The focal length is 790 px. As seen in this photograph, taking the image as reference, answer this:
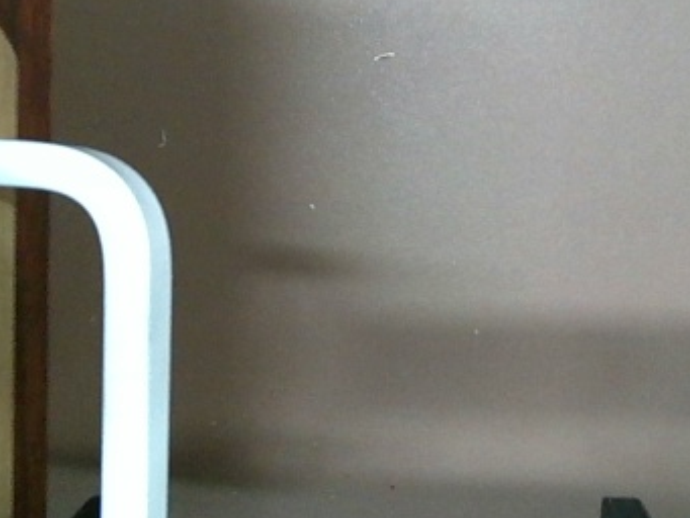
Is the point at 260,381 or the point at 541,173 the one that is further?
the point at 260,381

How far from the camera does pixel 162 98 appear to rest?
0.888ft

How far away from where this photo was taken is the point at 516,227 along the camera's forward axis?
0.838ft

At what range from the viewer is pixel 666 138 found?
24.3 cm

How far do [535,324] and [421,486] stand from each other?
6.8cm

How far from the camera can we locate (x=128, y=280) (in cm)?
13.0

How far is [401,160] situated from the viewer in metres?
0.259

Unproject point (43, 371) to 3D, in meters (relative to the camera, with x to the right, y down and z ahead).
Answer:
(-0.062, 0.023, 0.170)

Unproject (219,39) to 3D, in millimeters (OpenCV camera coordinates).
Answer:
(-42, -74, 265)

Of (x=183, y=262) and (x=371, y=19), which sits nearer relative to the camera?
(x=371, y=19)

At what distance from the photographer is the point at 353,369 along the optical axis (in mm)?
271

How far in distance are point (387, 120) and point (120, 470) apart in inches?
6.18

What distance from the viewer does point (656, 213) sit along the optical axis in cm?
24.7

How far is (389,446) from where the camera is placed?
0.272 meters

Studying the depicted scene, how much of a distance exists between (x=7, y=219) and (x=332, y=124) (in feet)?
0.424

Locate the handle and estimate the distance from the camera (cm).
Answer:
(132, 393), 13.2 cm

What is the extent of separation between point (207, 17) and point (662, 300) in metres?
0.178
